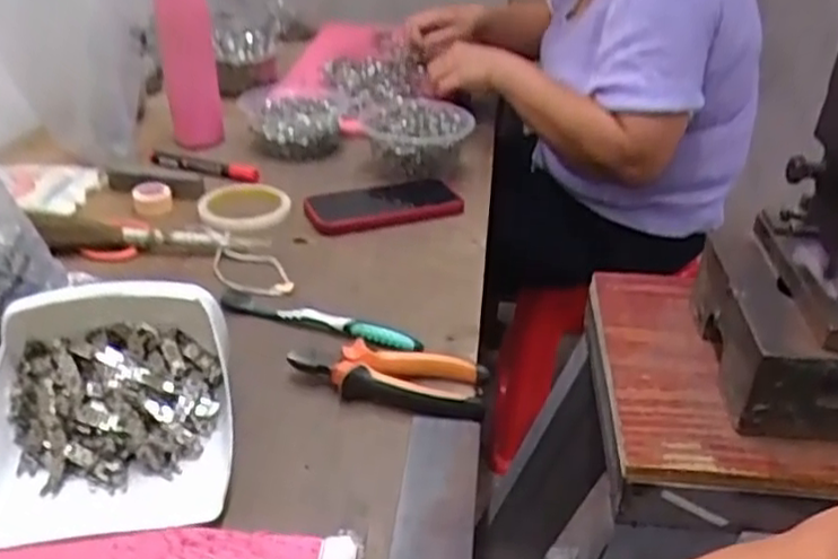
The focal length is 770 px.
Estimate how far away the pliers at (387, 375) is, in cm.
58.6
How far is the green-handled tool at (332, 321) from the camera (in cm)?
65.3
